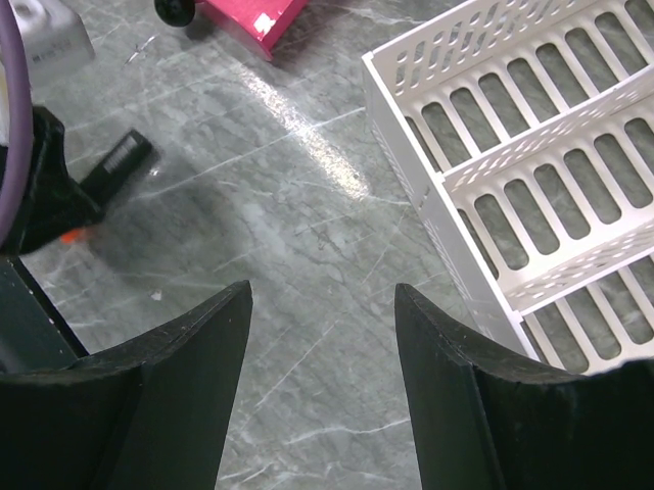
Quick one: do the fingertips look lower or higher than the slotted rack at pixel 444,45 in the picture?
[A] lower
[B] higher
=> A
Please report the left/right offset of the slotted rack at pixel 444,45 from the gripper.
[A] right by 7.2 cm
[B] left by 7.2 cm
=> A
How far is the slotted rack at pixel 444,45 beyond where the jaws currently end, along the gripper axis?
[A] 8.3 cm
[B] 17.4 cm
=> B
